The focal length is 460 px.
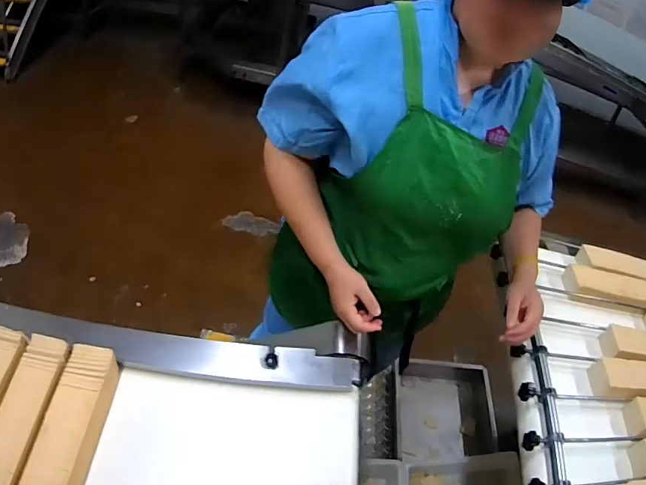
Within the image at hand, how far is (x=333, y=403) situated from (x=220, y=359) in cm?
20.6

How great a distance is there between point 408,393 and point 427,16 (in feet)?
5.178

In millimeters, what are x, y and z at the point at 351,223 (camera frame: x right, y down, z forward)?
(48, -33, 789)

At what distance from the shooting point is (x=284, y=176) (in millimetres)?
766

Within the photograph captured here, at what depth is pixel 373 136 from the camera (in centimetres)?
65.0

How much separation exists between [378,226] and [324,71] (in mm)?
262

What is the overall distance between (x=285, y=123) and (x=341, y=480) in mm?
590

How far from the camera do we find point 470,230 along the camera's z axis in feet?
2.431

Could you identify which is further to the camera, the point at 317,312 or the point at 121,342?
the point at 317,312

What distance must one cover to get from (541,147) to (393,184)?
29.2 centimetres

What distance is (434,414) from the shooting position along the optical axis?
1.827m

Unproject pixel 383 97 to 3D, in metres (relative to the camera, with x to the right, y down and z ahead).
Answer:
(0.089, -0.206, 0.634)

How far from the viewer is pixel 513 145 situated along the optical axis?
700 mm

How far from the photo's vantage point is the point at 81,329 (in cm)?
76.7

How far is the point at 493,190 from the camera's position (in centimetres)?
71.3

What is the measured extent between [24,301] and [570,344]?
2071 mm

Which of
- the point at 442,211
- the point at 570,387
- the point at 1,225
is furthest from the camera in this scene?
the point at 1,225

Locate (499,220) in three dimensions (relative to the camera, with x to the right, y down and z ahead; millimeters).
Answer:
(303, -32, 750)

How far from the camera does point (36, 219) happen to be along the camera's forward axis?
86.16 inches

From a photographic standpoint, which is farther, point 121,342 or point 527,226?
point 527,226

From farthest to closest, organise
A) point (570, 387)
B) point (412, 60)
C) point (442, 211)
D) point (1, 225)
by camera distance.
point (1, 225) → point (570, 387) → point (442, 211) → point (412, 60)

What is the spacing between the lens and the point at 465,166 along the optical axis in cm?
68.2

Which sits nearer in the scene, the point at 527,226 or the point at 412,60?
the point at 412,60
